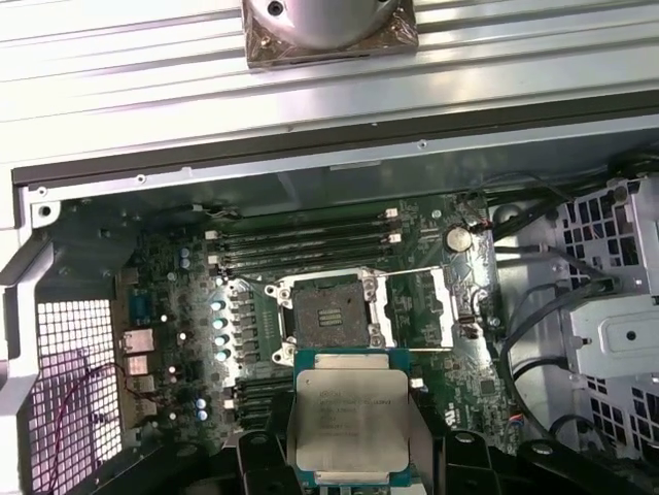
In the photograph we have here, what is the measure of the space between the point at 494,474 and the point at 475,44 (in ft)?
1.27

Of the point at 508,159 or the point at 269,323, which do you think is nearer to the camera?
the point at 508,159

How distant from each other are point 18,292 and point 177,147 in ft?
0.38

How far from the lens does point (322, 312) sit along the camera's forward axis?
336 mm

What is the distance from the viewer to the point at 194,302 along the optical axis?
0.34 m

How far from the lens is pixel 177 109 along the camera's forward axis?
37.9 cm

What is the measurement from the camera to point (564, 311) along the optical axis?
261 millimetres

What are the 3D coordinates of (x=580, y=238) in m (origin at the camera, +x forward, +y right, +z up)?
(0.323, 0.202, 0.011)

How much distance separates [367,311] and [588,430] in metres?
0.21

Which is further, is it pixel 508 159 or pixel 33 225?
pixel 508 159

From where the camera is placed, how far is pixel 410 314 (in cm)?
33.8

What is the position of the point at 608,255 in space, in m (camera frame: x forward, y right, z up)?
(0.292, 0.203, -0.002)

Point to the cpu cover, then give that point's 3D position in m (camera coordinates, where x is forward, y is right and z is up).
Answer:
(420, 306), at (0.338, 0.077, -0.045)

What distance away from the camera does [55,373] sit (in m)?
0.24

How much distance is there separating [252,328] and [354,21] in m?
0.27

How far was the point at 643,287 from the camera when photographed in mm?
262

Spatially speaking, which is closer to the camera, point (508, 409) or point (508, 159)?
point (508, 159)

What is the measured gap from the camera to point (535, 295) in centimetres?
35.1
